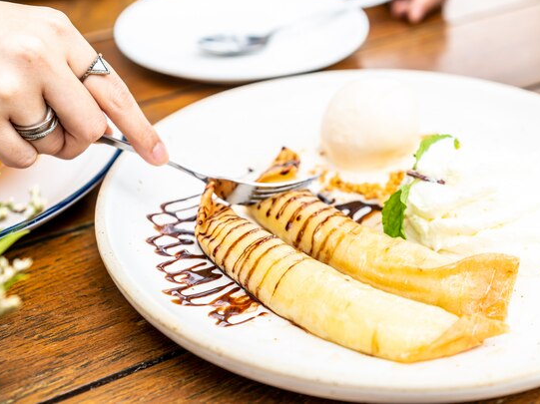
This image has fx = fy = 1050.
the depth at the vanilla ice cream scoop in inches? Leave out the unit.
23.8

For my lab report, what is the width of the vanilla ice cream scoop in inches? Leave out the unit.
2.0

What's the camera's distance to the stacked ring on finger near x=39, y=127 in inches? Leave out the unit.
19.0

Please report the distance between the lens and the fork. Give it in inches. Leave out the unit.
21.2

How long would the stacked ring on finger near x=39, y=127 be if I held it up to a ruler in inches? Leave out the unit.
0.8

